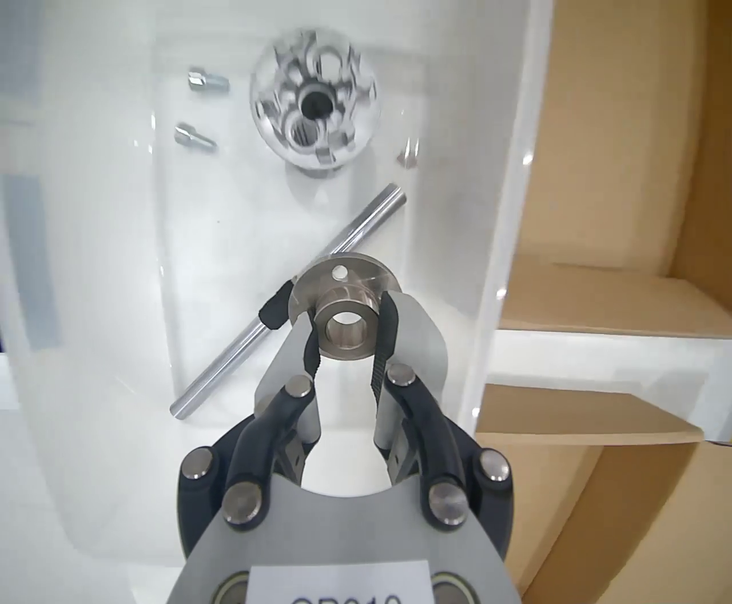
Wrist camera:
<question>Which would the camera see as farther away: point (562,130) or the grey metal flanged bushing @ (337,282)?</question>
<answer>point (562,130)</answer>
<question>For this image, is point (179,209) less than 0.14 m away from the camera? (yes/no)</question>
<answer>no</answer>
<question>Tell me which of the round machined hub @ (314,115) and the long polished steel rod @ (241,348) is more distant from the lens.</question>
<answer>the long polished steel rod</answer>
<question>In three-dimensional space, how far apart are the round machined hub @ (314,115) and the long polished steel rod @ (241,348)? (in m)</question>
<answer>0.168 m</answer>
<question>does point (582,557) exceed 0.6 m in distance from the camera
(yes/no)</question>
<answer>no</answer>
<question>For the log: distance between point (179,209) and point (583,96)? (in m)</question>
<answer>0.305 m</answer>
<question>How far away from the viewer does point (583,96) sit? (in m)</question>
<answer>0.186 m</answer>
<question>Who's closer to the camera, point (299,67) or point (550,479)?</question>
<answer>point (299,67)</answer>
